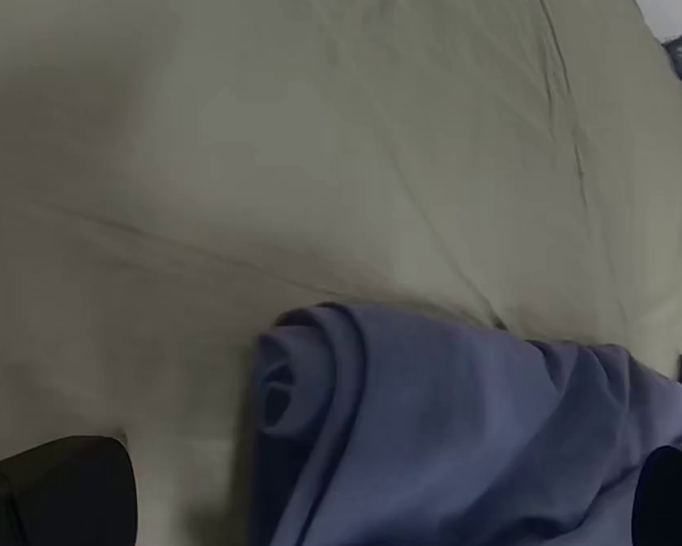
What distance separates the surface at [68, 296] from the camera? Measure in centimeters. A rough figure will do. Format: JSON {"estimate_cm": 10}
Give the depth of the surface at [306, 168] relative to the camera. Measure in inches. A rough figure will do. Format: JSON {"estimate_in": 6}
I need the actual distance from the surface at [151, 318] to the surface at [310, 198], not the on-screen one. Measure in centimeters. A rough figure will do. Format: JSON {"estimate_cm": 7}
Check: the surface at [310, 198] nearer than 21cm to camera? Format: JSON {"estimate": true}
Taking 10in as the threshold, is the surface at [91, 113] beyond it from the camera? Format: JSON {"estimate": false}
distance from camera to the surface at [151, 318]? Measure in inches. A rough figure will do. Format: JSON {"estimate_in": 5}
